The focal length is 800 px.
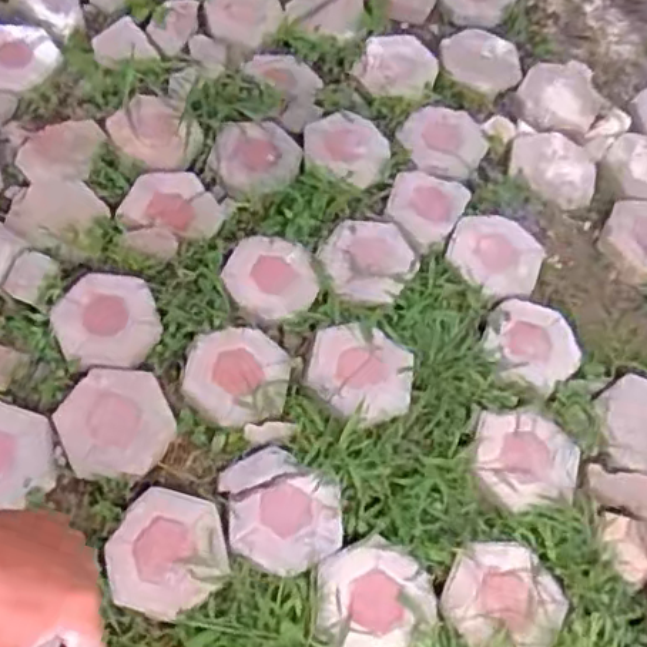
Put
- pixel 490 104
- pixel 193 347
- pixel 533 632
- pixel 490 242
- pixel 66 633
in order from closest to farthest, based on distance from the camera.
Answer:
pixel 66 633 < pixel 533 632 < pixel 193 347 < pixel 490 242 < pixel 490 104

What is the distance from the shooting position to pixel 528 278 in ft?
5.636

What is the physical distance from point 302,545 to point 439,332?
50.8cm

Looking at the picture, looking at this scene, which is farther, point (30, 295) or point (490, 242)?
point (490, 242)

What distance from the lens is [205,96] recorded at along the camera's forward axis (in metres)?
1.764

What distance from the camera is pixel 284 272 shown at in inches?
64.47

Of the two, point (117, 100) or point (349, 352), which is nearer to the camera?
point (349, 352)

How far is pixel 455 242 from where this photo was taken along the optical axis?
1708 mm

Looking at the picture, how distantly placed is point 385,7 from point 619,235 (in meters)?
0.780

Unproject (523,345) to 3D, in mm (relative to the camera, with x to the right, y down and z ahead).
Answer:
(396, 41, 1625)

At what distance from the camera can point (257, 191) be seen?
5.588ft

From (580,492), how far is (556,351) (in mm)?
286

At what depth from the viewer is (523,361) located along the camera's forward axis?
160.7cm

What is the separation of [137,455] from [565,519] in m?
0.766

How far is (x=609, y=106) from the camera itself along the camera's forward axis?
77.66 inches

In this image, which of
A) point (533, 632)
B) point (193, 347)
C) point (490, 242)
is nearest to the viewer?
point (533, 632)

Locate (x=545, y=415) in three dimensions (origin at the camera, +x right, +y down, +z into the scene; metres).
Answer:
(0.420, 0.172, 1.570)

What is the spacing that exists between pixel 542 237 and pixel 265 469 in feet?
2.718

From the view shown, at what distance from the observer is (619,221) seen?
1.850 metres

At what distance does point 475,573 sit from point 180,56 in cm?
128.7

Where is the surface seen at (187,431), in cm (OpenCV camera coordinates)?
(-25.2, 19.6, 146.8)

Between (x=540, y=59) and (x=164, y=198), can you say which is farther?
(x=540, y=59)

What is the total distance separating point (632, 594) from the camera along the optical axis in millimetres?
1407
